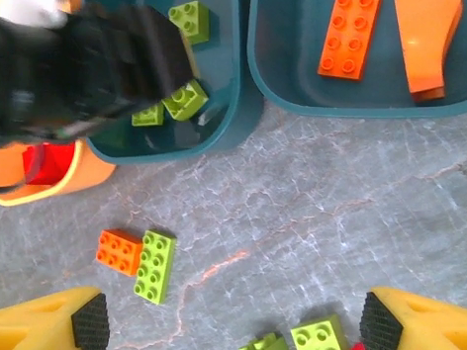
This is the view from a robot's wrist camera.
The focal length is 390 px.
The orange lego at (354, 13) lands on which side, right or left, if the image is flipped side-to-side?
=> left
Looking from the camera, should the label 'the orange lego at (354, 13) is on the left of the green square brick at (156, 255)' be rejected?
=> yes
